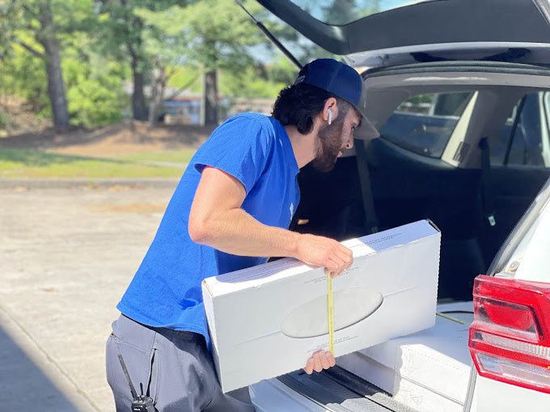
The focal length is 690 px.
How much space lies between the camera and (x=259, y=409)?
221 cm

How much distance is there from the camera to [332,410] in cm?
205

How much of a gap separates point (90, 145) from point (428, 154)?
20.5 meters

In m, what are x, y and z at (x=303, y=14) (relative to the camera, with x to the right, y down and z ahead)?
(0.11, -0.72, 2.57)

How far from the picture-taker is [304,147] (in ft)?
7.11

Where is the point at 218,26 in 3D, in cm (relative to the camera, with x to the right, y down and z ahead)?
(-183, -584, 2233)

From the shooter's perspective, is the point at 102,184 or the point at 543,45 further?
the point at 102,184

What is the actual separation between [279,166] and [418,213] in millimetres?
1645

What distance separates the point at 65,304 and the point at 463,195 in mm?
3238

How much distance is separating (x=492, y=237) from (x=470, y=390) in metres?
2.26

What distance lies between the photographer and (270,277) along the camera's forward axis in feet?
6.03

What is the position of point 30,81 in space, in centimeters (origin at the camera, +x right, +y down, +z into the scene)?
(-1181, -599, 3319)

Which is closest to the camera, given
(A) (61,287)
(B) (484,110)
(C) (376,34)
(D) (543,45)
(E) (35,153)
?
(D) (543,45)

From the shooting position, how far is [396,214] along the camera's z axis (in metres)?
3.45

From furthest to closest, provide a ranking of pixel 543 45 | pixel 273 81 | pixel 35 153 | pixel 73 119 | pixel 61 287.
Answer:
pixel 73 119 → pixel 273 81 → pixel 35 153 → pixel 61 287 → pixel 543 45

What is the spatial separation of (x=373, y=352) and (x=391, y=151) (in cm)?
159

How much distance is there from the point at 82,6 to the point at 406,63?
85.3ft

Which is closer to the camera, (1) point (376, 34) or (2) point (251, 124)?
(2) point (251, 124)

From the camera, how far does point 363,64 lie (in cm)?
288

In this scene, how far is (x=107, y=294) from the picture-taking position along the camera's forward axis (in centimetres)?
569

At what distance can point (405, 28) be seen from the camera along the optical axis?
2.39 metres

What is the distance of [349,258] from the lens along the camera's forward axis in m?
1.89

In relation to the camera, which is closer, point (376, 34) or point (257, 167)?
point (257, 167)
